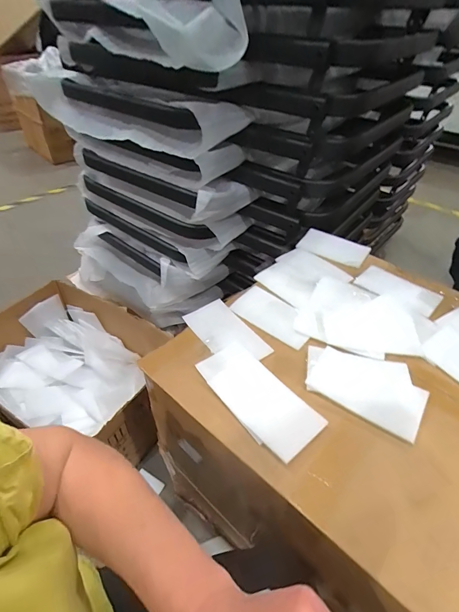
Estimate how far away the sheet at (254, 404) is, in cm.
44.4
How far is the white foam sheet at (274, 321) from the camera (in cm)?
56.7
